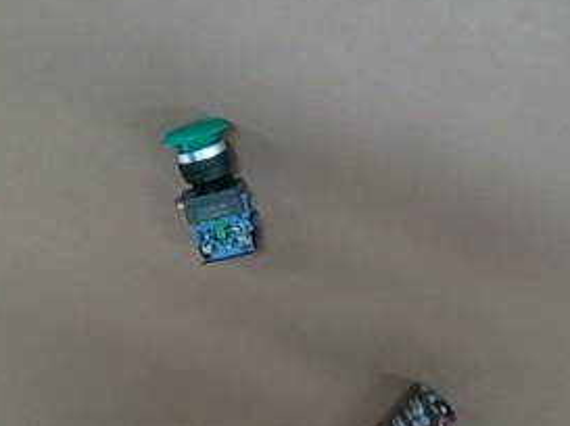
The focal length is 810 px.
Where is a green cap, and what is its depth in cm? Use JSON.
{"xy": [203, 132], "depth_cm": 44.6}
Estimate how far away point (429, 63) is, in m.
0.454
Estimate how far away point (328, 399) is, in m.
0.510
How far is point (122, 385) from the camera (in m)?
0.521
